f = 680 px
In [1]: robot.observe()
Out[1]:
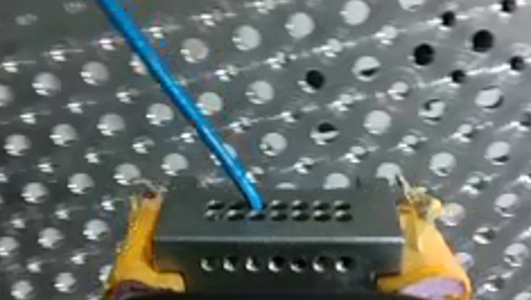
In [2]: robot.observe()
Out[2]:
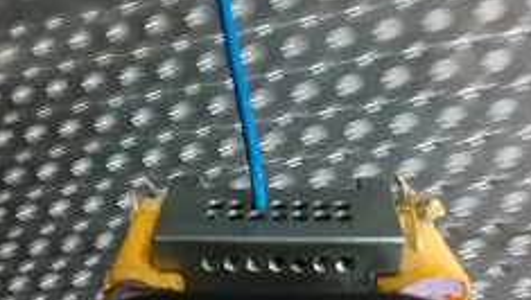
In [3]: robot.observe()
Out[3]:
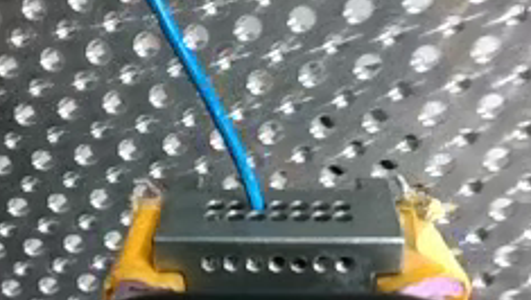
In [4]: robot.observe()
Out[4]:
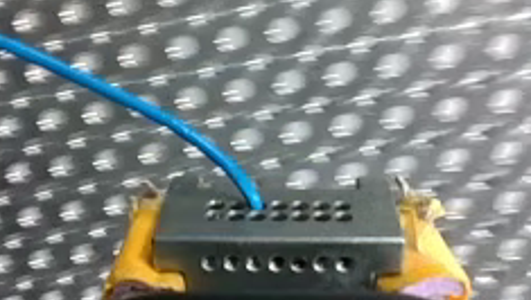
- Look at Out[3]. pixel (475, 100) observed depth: 9.2 inches
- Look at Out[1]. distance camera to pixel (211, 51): 10.1 inches
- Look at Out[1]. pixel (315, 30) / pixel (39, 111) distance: 4.4 inches
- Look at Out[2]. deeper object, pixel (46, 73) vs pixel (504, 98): Pixel (46, 73)
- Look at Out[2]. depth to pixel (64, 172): 13.5 inches
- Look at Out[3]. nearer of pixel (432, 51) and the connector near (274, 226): The connector near (274, 226)
